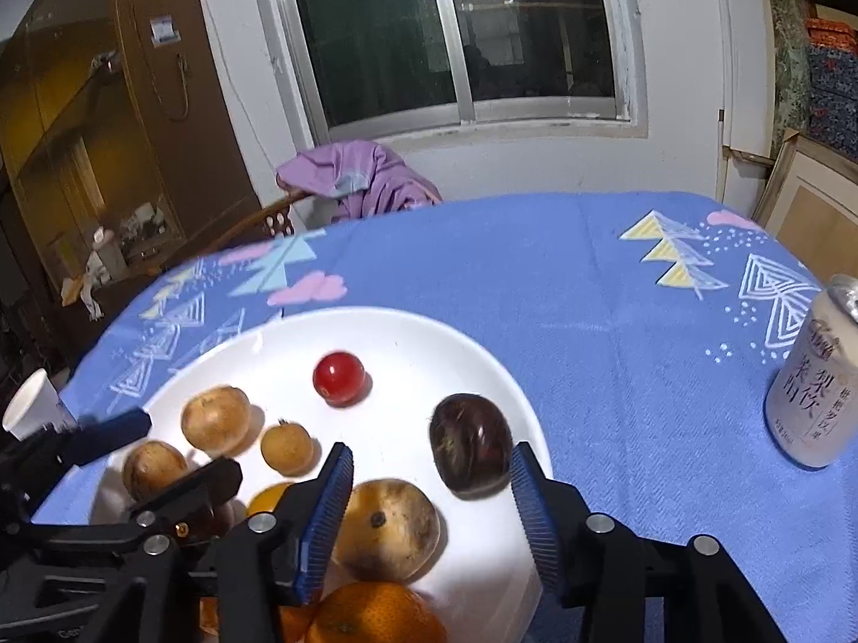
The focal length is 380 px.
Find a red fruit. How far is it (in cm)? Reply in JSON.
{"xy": [340, 376], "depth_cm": 20.2}
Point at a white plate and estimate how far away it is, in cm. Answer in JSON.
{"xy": [484, 582], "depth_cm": 12.6}
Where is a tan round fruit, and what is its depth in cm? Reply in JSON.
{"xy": [215, 420], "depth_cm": 18.3}
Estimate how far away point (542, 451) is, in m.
0.138
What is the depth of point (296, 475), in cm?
18.3
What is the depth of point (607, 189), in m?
1.052
